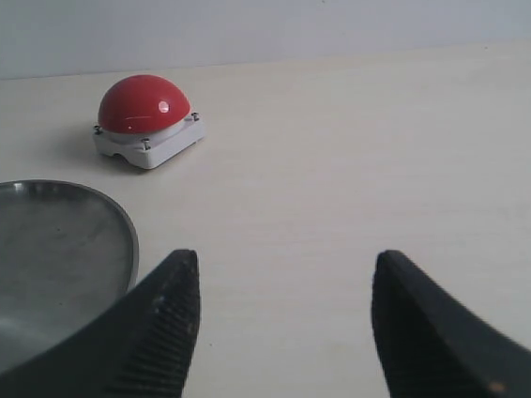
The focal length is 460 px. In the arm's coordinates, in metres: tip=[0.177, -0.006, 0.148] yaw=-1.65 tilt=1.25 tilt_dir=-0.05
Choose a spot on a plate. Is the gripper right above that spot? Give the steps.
Plate: pixel (42, 248)
Going straight down, the gripper lands: below the picture
Error right in the picture ≈ -0.201 m
Error up in the picture ≈ 0.166 m
Picture right, in the arm's axes = (cos(yaw), sin(yaw)) = (cos(-1.65), sin(-1.65)) = (-0.079, -0.997)
Picture up, in the arm's axes = (-sin(yaw), cos(yaw)) = (0.997, -0.079)
Move = error right * picture right + error up * picture up = -0.201 * (-0.079, -0.997) + 0.166 * (0.997, -0.079) = (0.181, 0.187) m
New position = tip + move = (0.177, -0.006) + (0.181, 0.187) = (0.358, 0.181) m
Length of the move = sqrt(0.181^2 + 0.187^2) = 0.260 m
Lined up (within 0.02 m)? 0.260 >= 0.02, so no
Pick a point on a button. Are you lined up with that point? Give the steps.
Button: pixel (144, 105)
Going straight down, the gripper lands: below the picture
Error right in the picture ≈ -0.137 m
Error up in the picture ≈ 0.290 m
Picture right, in the arm's axes = (cos(yaw), sin(yaw)) = (cos(-1.65), sin(-1.65)) = (-0.079, -0.997)
Picture up, in the arm's axes = (-sin(yaw), cos(yaw)) = (0.997, -0.079)
Move = error right * picture right + error up * picture up = -0.137 * (-0.079, -0.997) + 0.290 * (0.997, -0.079) = (0.300, 0.114) m
New position = tip + move = (0.177, -0.006) + (0.300, 0.114) = (0.477, 0.108) m
Length of the move = sqrt(0.300^2 + 0.114^2) = 0.321 m
Lined up (within 0.02 m)? 0.321 >= 0.02, so no
